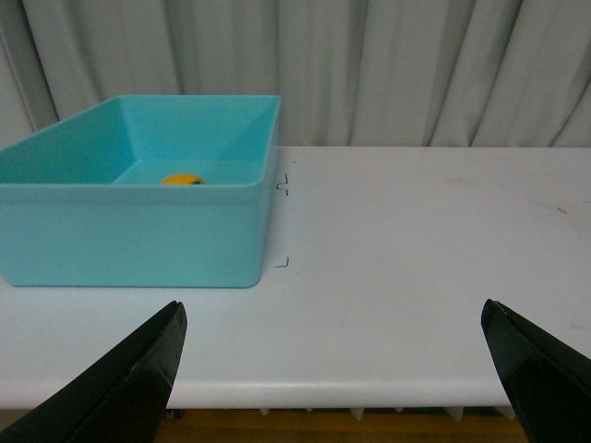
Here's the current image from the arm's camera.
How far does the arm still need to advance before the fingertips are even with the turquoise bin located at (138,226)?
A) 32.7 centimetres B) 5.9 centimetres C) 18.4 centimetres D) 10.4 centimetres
C)
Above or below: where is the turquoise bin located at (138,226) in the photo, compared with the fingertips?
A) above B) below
A)
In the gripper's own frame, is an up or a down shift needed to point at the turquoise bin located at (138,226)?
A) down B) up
A)
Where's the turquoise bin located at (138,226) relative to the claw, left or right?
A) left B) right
A)
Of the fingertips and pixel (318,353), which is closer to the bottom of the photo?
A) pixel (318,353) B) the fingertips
A)
